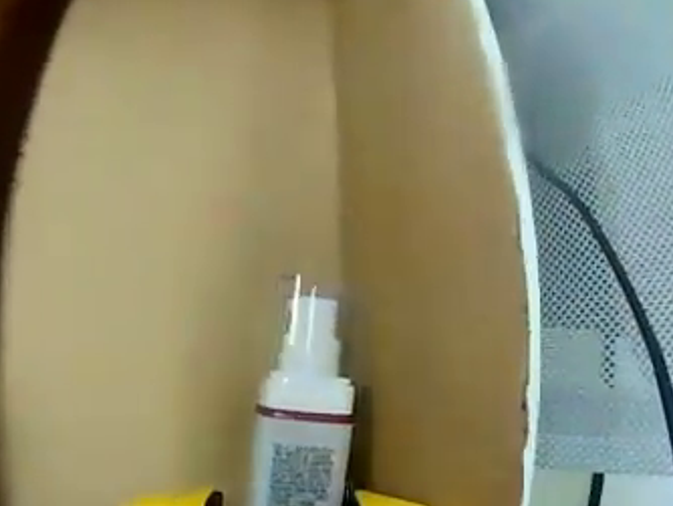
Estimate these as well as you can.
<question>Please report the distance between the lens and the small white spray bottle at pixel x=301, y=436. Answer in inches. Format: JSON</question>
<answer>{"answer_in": 4.3}</answer>
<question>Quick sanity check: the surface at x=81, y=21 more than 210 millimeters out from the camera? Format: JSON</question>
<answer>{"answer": false}</answer>
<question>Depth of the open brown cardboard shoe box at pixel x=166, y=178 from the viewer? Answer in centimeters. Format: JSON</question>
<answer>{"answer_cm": 14.1}</answer>
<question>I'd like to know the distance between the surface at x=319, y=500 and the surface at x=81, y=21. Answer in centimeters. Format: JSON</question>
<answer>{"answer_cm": 20.7}</answer>
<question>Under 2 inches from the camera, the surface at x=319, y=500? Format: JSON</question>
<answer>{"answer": false}</answer>
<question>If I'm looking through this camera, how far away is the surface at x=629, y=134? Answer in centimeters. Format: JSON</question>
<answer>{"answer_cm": 20.1}</answer>
